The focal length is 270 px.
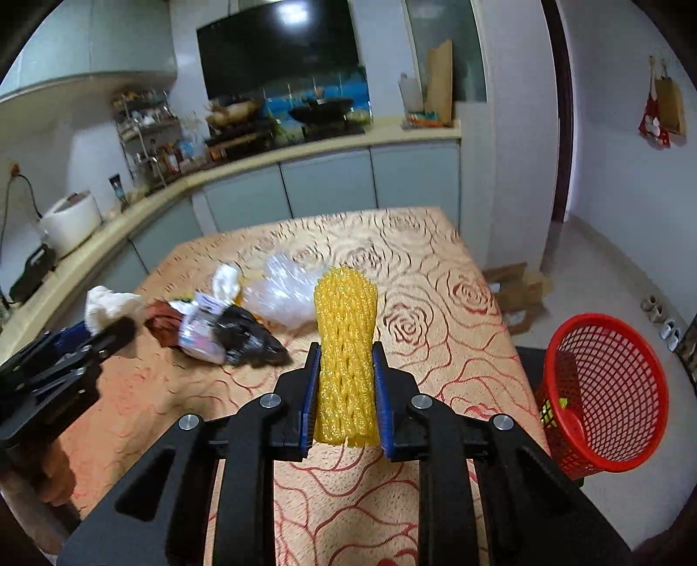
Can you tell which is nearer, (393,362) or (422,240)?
(393,362)

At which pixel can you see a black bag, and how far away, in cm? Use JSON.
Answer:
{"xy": [251, 338], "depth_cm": 25.7}

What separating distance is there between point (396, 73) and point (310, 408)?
1657mm

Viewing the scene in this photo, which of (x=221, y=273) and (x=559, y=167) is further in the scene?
(x=559, y=167)

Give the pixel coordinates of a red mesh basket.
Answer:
(610, 392)

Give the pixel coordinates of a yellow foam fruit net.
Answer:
(346, 344)

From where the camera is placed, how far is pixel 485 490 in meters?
0.051

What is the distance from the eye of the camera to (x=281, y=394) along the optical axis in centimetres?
8.2

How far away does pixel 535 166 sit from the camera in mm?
707

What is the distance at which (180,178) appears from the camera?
1072 mm

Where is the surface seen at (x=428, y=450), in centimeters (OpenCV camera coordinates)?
(2.1, 4.2, 5.7)

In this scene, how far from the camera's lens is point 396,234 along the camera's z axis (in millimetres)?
442

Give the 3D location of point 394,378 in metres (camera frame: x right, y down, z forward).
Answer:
(0.017, 0.032, 0.088)

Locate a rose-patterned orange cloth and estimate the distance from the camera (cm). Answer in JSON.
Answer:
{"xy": [418, 305], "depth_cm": 30.0}

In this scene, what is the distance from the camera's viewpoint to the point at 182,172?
1.140m

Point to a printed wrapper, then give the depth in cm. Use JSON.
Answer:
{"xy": [203, 333], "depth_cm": 24.8}

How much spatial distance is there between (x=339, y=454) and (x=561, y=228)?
7.636 ft

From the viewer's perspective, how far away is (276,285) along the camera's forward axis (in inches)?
10.72

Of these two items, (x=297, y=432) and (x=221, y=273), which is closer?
(x=297, y=432)

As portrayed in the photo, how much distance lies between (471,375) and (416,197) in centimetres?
98.1

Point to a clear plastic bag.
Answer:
(283, 292)

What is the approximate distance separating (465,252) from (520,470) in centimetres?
36.3

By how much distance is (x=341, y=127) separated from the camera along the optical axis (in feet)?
3.701
